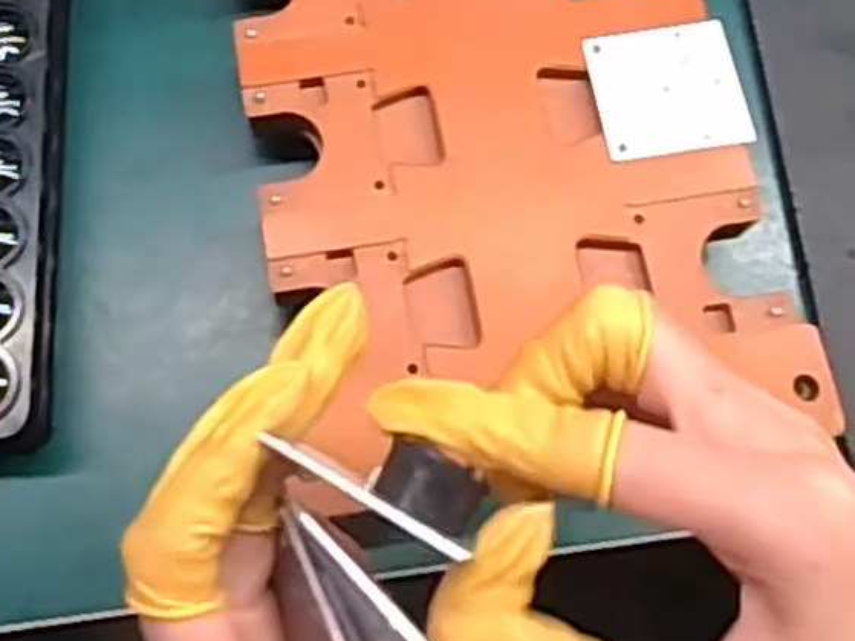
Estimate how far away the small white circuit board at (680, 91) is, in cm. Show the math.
Opposite edges: (595, 102), (740, 80)
True span ≈ 4.9 cm
Span in the image = √((740 - 595)² + (102 - 80)²) = 147 px
Focal length ≈ 1090 px
Depth = focal length × true span / span in the image = 1090 × 4.9 / 147 = 36.3 cm
